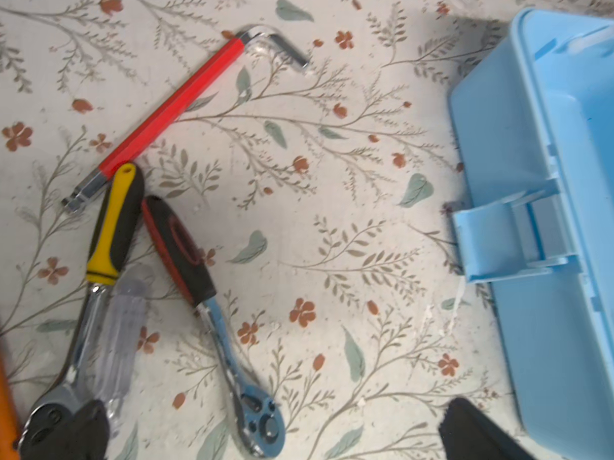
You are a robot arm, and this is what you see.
how far apart the ratchet @ 210,320 and the red hex key @ 173,113
[a] 18.7 centimeters
[b] 44.1 centimeters
[c] 12.2 centimeters
[d] 28.7 centimeters
[c] 12.2 centimeters
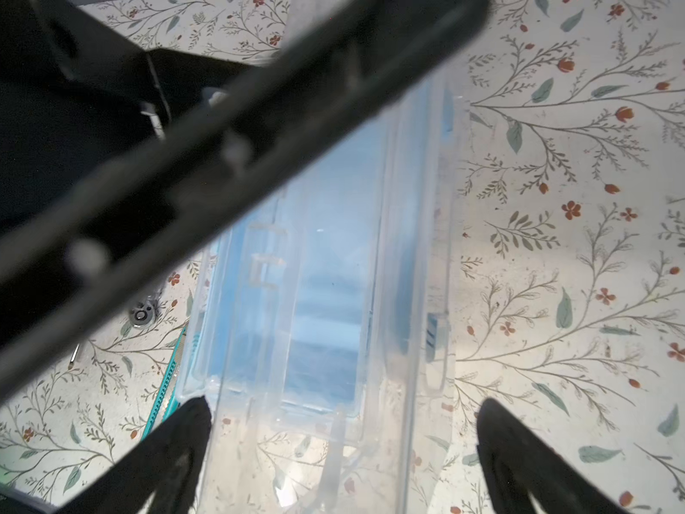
how far apart the ratchet @ 142,314 and the point at 490,265
[a] 10.6 centimeters
[b] 40.0 centimeters
[c] 20.6 centimeters
[d] 77.9 centimeters
[b] 40.0 centimeters
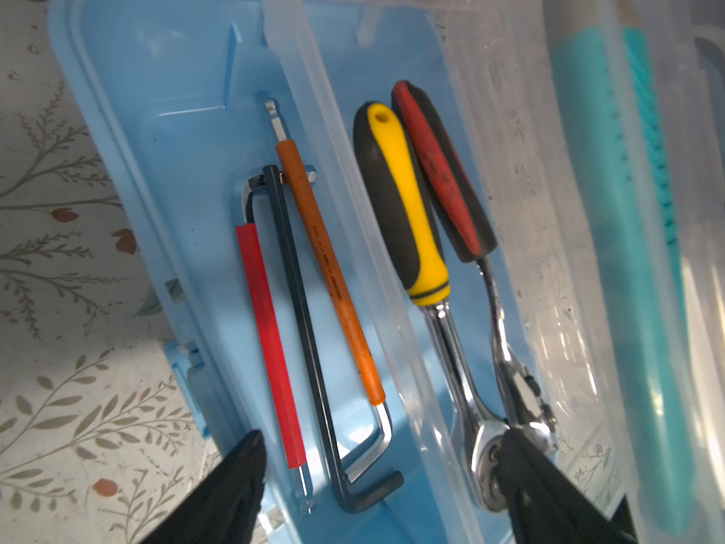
how far apart the orange-sleeved hex key @ 338,282 and the red-and-black-handled ratchet @ 446,179
[a] 2.6 centimeters
[b] 9.9 centimeters
[c] 5.1 centimeters
[b] 9.9 centimeters
